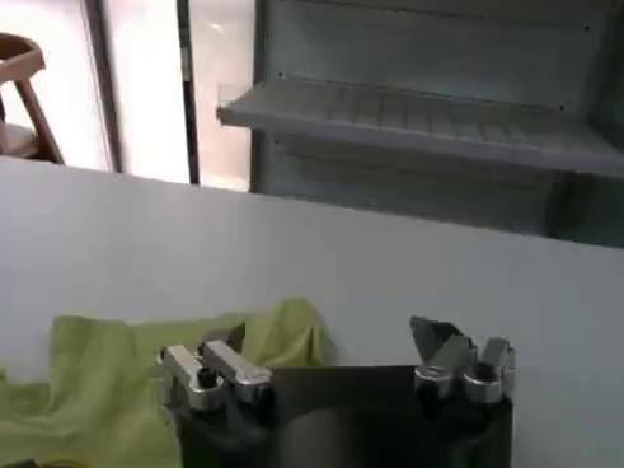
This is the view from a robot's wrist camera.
Operator: Straight-line distance, pixel 118,69 to pixel 441,122, in millimeters? A rough figure will do. Spell it out.
Robot: One thousand two hundred sixty-six millimetres.
Operator: Pixel 118,69 vs pixel 83,359: is the first one farther from the camera?
Robot: Yes.
Operator: the depth at pixel 406,274, in millimeters? A rough figure will do. Spell it out.
Robot: Three hundred fifteen millimetres.
Operator: Distance of pixel 441,122 from the lens, in millimeters? A rough figure will do. Spell it out.
Robot: Nine hundred fifty-four millimetres.
Operator: I want the one farther from the camera, pixel 85,113 or pixel 525,150.
Robot: Pixel 85,113.
Operator: Tell me the distance from the viewpoint to pixel 221,157. Measure in millimeters. A rough figure will do. Spell it out.
Robot: One thousand three hundred seventeen millimetres.
